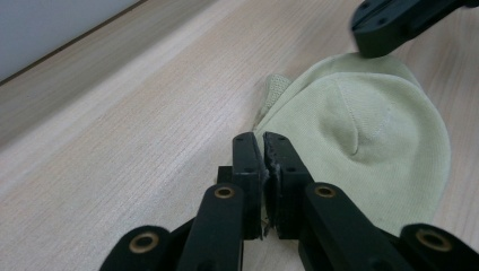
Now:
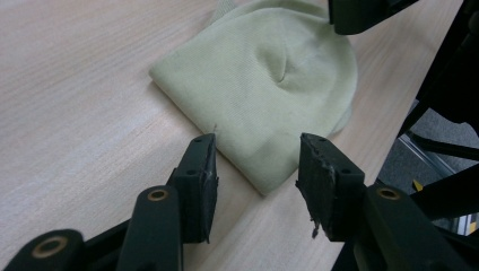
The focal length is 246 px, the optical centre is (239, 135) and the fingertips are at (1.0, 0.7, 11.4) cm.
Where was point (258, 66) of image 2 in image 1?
[325, 142]
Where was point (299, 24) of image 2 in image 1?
[362, 87]
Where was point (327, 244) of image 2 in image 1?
out of view
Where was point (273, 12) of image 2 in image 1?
[331, 80]
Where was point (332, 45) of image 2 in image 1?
[406, 102]
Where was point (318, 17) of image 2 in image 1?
[381, 74]
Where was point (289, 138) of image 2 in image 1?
[385, 224]
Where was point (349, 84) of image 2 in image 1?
[440, 145]
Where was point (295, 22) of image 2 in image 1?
[357, 85]
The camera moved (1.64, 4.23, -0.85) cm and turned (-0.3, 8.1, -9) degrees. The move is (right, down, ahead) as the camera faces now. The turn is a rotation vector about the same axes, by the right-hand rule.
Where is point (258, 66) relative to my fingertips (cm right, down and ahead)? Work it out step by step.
In image 1: (325, 142)
Lens distortion: small
With the camera's turn undone = (325, 142) rotated by (0.3, -8.1, 9) degrees = (286, 151)
Parallax in y = 151 - 66 = 85 px
Pixels from centre = 151 - 135 = 16 px
Depth = (focal length * move down - pixels from centre * move ahead) / parallax = (246 * 4.23 - 16 * (-0.85)) / 85 = (1040.58 - (-13.6)) / 85 = 1054.18 / 85 = 12.4 cm
Right of the camera = (x - centre x) * depth / focal length = (258 - 239) * 12.4 / 246 = 1.0 cm
Down from the camera = (y - centre y) * depth / focal length = (66 - 135) * 12.4 / 246 = -3.5 cm
Offset = (right, down, depth) - fingertips = (1.0, -3.5, 12.4) - (1.0, 0.7, 11.4) = (0.0, -4.2, 1.0) cm
Between the fingers? no
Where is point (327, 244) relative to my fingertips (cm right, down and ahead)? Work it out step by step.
In image 1: out of view, so can't triangulate
Depth ≈ 11.9 cm
Right of the camera = (x - centre x) * depth / focal length = (327 - 239) * 11.9 / 246 = 4.3 cm
Down from the camera = (y - centre y) * depth / focal length = (244 - 135) * 11.9 / 246 = 5.3 cm
Offset = (right, down, depth) - fingertips = (4.3, 5.3, 11.9) - (1.0, 0.7, 11.4) = (3.3, 4.6, 0.5) cm
Between the fingers? no
